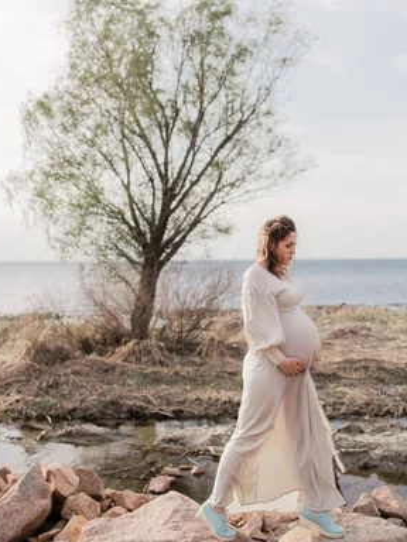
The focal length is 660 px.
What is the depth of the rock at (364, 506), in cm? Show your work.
Opposite edges: (350, 510), (379, 510)
Physical size ≈ 23.8 cm
Size in the image = 379 - 350 = 29 px
Depth = focal length * physical size / size in the image = 660 * 23.8 / 29 = 541.7 cm
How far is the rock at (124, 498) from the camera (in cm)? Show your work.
Opposite edges: (105, 490), (147, 502)
Physical size ≈ 38.6 cm
Size in the image = sqrt((147 - 105)^2 + (502 - 490)^2) = 44 px
Depth = focal length * physical size / size in the image = 660 * 38.6 / 44 = 579.0 cm
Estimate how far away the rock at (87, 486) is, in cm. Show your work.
Opposite edges: (73, 471), (104, 485)
Physical size ≈ 29.6 cm
Size in the image = sqrt((104 - 73)^2 + (485 - 471)^2) = 34 px
Depth = focal length * physical size / size in the image = 660 * 29.6 / 34 = 574.6 cm
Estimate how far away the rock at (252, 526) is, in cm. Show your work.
Opposite edges: (255, 512), (255, 540)
Physical size ≈ 21.7 cm
Size in the image = 540 - 512 = 28 px
Depth = focal length * physical size / size in the image = 660 * 21.7 / 28 = 511.5 cm
